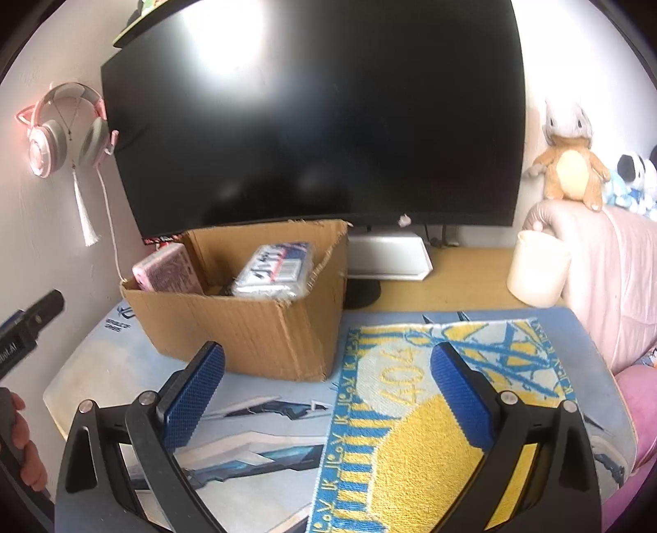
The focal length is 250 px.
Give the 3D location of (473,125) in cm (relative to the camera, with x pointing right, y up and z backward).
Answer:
(17.2, 17.3, -22.4)

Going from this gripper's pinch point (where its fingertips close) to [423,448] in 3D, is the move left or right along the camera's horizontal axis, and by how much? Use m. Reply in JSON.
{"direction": "right", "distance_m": 0.074}

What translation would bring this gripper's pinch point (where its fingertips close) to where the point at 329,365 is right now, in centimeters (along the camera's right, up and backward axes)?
(0.1, -5.0, -9.3)

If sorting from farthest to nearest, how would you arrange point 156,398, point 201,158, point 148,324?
point 201,158 → point 148,324 → point 156,398

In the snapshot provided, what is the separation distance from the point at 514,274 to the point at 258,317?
34.5cm

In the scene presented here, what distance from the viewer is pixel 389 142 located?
25.6 centimetres

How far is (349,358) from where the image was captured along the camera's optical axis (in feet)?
0.807

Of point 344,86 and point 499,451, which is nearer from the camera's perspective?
point 499,451

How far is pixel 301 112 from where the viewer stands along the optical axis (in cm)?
24.5

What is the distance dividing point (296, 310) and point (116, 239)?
1.632 ft

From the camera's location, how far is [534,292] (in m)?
0.262

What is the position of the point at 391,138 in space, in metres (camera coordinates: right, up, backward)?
(0.072, 0.152, -0.253)

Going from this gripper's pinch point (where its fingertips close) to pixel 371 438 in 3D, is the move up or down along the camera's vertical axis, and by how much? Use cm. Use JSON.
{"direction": "down", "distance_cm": 9.7}

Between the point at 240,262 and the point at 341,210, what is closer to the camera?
the point at 341,210

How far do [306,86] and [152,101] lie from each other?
0.738ft

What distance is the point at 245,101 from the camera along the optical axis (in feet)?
0.782

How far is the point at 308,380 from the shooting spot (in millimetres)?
217

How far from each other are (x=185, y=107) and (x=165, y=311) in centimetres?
25.8

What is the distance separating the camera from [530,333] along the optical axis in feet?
0.742

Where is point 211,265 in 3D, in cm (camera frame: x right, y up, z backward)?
(-17.5, 1.1, -35.4)

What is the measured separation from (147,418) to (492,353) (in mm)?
288

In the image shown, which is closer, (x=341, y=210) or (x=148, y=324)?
(x=148, y=324)

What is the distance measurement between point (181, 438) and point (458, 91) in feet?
1.171

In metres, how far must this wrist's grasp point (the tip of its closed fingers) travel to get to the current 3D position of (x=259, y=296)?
0.073

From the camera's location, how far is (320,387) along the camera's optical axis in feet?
0.722

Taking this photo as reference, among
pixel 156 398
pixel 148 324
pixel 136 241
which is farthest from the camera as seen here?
pixel 136 241

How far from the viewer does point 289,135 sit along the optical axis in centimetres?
26.3
